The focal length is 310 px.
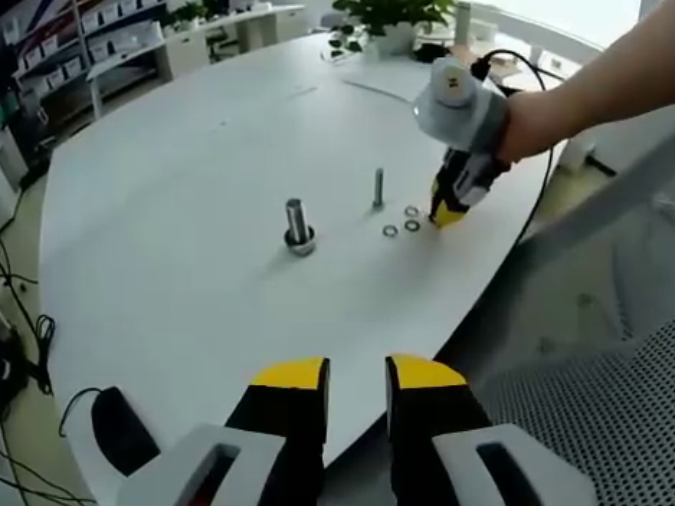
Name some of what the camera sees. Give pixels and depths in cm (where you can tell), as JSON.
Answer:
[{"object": "washers", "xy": [409, 224], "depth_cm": 37.7}, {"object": "mesh chair", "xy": [651, 348]}]

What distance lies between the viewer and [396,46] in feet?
2.805

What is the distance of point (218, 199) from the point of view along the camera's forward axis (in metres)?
0.429

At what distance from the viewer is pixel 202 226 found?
395mm

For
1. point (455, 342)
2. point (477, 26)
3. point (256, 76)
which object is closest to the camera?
point (455, 342)

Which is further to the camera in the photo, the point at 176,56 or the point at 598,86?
the point at 176,56

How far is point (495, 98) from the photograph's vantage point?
20.8cm

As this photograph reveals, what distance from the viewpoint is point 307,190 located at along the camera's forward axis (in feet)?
1.409

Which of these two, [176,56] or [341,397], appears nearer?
[341,397]

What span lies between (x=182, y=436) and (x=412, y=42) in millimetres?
1188

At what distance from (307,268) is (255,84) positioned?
0.669m

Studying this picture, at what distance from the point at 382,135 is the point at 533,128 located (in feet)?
1.092

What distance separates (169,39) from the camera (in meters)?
2.017

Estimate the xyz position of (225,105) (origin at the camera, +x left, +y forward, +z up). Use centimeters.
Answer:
(28.6, 65.9, 36.0)

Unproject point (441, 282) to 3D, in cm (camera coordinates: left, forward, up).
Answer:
(-11.3, 32.1, -3.4)

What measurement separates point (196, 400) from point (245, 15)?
3.710 meters

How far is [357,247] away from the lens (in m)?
0.359

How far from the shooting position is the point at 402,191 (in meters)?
0.418
